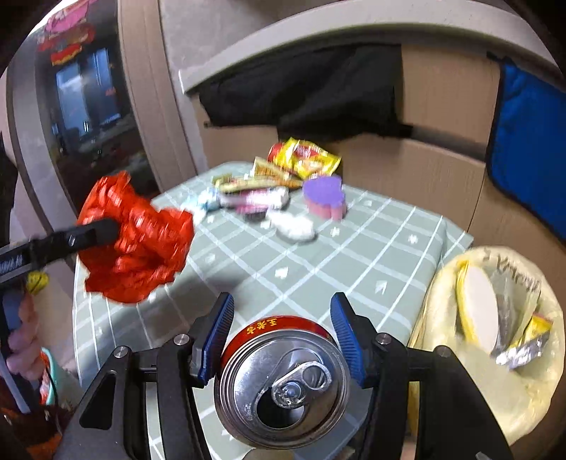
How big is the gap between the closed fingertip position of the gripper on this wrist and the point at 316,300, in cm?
9.1

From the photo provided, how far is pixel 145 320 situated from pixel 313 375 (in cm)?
22.2

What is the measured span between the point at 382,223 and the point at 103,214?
0.33 metres

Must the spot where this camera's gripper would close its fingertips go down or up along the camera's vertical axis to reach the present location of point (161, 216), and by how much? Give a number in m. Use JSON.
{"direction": "up", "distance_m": 0.055}

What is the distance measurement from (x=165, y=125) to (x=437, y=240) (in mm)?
928

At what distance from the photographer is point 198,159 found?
0.84 m

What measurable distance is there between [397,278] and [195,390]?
0.23 m

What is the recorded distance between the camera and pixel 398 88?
0.738 ft

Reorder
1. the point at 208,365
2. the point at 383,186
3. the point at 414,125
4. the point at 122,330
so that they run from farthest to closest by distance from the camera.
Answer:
the point at 383,186 → the point at 414,125 → the point at 122,330 → the point at 208,365

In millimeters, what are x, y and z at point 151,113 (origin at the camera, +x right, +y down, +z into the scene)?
(-510, -497, 630)

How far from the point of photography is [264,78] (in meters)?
0.37

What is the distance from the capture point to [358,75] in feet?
0.78

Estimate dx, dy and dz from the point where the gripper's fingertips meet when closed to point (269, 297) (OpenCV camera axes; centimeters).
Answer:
(-1.4, 2.3, 9.2)

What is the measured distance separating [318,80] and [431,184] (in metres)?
0.26

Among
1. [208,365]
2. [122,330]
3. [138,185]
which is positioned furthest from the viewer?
[138,185]

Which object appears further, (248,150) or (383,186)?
(248,150)

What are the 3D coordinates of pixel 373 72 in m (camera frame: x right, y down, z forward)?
(0.130, -0.237, 0.220)

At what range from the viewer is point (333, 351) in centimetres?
8.6

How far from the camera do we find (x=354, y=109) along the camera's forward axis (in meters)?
0.27

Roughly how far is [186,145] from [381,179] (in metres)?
0.77

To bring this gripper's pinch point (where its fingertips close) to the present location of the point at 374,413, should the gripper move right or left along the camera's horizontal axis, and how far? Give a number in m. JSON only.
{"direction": "right", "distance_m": 0.024}

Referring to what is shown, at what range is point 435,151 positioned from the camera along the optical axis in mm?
240

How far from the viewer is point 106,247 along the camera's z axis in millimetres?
118

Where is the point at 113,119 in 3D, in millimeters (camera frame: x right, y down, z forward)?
(-1899, -1368, 1612)

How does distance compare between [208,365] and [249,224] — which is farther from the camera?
[249,224]

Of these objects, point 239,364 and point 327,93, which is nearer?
point 239,364

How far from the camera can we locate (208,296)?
0.23 m
